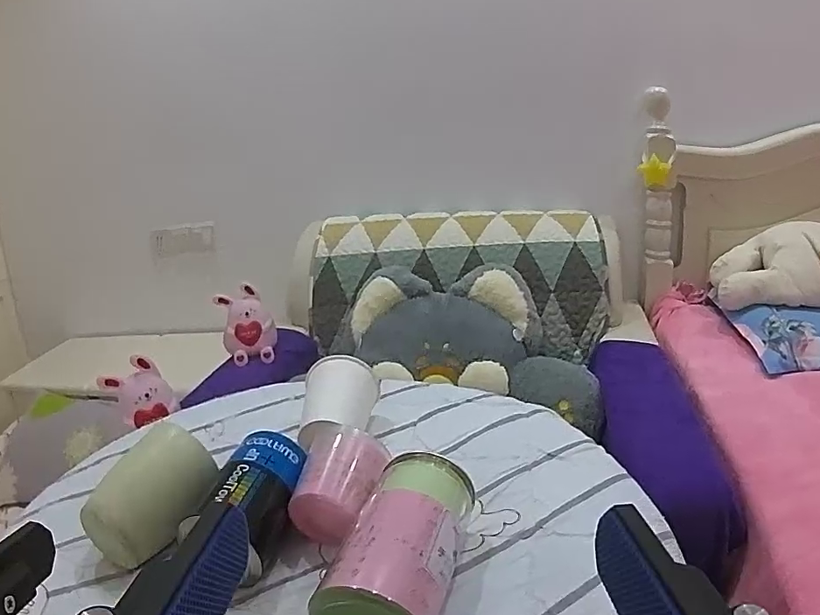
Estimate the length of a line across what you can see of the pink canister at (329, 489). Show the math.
Actual span ≈ 8.4 cm
Edges: (304, 535), (361, 431)
Span in pixels = √((361 − 304)² + (535 − 431)²) = 119 px
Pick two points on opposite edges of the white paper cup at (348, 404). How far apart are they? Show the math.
Actual span ≈ 6.0 cm
Edges: (305, 398), (372, 408)
Span in pixels = √((372 − 305)² + (408 − 398)²) = 68 px
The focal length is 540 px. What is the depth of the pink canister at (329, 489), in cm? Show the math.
Distance from the camera = focal length × actual span ÷ span in pixels = 540 × 8.4 ÷ 119 = 38.1 cm
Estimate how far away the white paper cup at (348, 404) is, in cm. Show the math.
Distance from the camera = focal length × actual span ÷ span in pixels = 540 × 6.0 ÷ 68 = 47.6 cm
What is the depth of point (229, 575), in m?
0.102
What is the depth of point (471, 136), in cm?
115.2
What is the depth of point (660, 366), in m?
0.884
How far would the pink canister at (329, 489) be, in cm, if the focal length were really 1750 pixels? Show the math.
Distance from the camera = focal length × actual span ÷ span in pixels = 1750 × 8.4 ÷ 119 = 123.5 cm
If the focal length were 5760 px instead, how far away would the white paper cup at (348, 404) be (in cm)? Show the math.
Distance from the camera = focal length × actual span ÷ span in pixels = 5760 × 6.0 ÷ 68 = 508.2 cm
